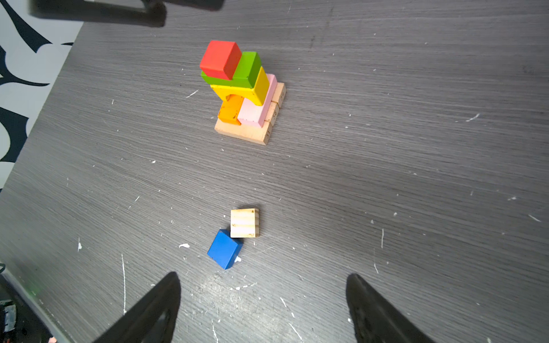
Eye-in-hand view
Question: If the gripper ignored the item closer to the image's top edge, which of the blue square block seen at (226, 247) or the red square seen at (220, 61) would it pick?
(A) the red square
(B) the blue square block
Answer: B

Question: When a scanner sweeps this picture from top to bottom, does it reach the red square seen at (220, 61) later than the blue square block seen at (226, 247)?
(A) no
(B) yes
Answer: A

